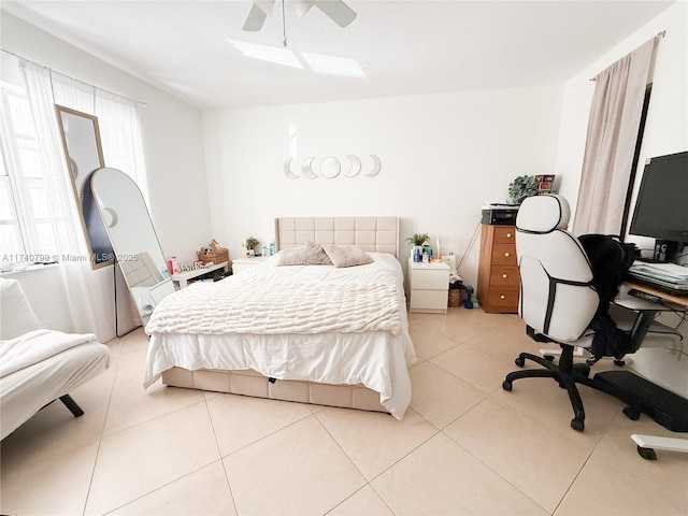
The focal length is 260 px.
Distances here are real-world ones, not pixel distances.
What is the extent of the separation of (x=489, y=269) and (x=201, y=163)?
4.19m

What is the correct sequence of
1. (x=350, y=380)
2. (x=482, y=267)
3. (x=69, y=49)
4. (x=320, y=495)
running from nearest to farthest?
(x=320, y=495)
(x=350, y=380)
(x=69, y=49)
(x=482, y=267)

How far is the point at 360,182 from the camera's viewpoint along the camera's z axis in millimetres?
3629

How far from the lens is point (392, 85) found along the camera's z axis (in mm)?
3055

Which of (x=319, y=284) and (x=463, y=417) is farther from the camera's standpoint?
(x=319, y=284)

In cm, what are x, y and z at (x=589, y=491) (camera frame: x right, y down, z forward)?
(114, 108, 122)

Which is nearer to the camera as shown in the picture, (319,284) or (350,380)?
(350,380)

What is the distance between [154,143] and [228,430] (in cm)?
325

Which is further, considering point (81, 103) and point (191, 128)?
point (191, 128)

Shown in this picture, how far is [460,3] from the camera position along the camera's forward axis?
1.80m

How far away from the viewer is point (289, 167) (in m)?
3.75

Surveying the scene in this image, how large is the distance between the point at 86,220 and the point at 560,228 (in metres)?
3.74

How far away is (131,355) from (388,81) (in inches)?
150

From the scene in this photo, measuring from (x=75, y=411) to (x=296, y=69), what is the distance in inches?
129

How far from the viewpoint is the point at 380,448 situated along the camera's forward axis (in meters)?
1.45

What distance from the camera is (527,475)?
1.30m

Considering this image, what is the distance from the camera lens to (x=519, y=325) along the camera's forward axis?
290 centimetres

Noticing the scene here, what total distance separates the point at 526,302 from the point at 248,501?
6.42ft

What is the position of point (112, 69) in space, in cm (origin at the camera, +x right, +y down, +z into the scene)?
(-232, -189, 264)

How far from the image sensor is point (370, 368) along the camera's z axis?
157 centimetres

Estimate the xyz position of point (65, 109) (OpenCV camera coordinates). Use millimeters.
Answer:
(-2360, -1260, 2232)

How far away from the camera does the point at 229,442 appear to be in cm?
151

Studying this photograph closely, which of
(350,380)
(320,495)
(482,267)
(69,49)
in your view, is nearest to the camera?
(320,495)
